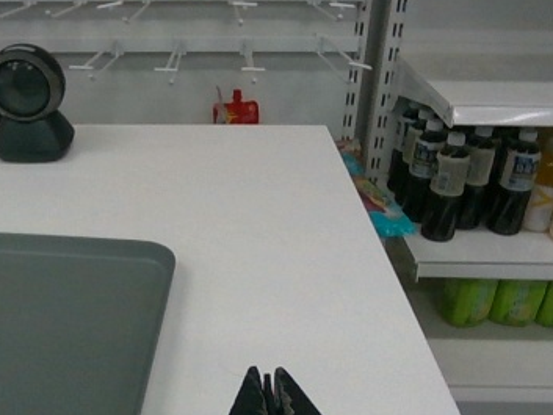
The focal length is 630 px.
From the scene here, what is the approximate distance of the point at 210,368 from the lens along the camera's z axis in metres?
0.446

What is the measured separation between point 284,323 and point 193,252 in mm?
127

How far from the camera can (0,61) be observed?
697 millimetres

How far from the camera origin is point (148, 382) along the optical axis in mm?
408

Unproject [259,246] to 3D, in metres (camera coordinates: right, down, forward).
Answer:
(-0.018, 0.038, 0.605)

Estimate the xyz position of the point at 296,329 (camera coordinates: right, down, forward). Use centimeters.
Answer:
(1.5, 9.7, 49.8)

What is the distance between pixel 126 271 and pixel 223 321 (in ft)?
0.348

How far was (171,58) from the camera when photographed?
4.151 ft

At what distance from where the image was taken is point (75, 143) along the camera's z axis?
31.21 inches

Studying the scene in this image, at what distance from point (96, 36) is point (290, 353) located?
95.3 cm

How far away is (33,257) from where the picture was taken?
21.75 inches

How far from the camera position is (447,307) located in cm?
139.3

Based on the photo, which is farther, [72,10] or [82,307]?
[72,10]

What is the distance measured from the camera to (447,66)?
1.235 m

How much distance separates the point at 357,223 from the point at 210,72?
0.733m

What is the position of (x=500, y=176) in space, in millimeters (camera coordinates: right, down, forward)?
(410, -56, 1227)

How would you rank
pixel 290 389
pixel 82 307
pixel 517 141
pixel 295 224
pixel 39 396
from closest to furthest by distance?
pixel 290 389 < pixel 39 396 < pixel 82 307 < pixel 295 224 < pixel 517 141

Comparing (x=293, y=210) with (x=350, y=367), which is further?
(x=293, y=210)

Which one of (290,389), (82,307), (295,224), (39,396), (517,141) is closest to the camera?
(290,389)

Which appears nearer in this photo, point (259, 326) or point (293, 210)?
point (259, 326)

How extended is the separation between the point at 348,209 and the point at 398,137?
703mm

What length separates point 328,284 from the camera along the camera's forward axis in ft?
1.827

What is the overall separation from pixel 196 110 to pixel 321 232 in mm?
758
